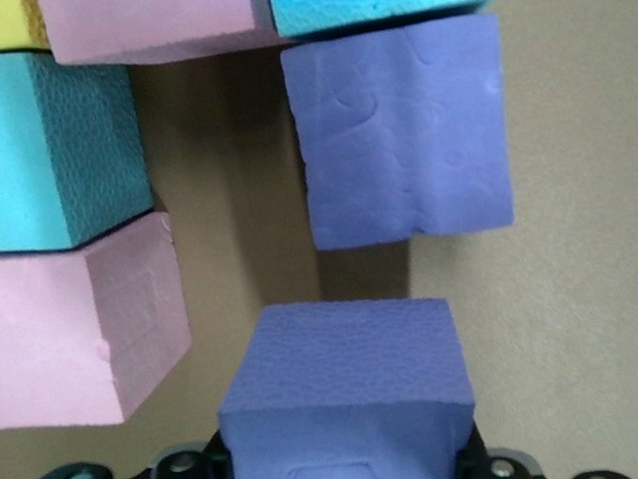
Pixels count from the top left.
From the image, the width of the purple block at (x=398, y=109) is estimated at 6 centimetres.
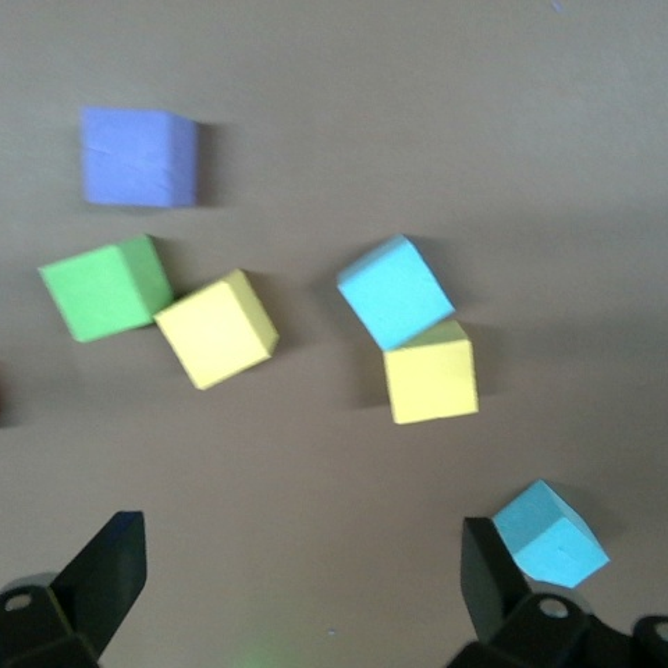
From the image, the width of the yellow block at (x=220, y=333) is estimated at 8 centimetres.
